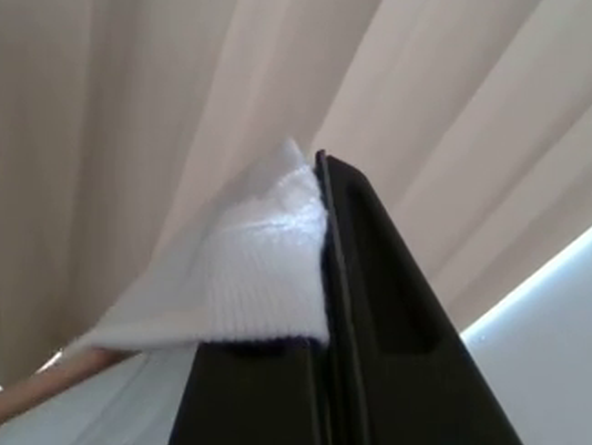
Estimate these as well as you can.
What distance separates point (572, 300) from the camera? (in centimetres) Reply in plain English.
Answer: Depth: 112.7 centimeters.
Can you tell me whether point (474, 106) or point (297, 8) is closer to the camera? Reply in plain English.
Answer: Point (297, 8) sits closer.
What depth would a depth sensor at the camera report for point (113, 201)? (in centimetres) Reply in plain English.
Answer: That's 77.1 centimeters.
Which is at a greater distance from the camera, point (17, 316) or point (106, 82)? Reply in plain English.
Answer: Point (17, 316) is farther.
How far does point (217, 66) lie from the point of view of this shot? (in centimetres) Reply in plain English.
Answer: Looks like 63.0 centimeters.
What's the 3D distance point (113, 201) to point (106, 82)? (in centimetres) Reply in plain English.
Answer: Best guess: 19.9 centimeters.
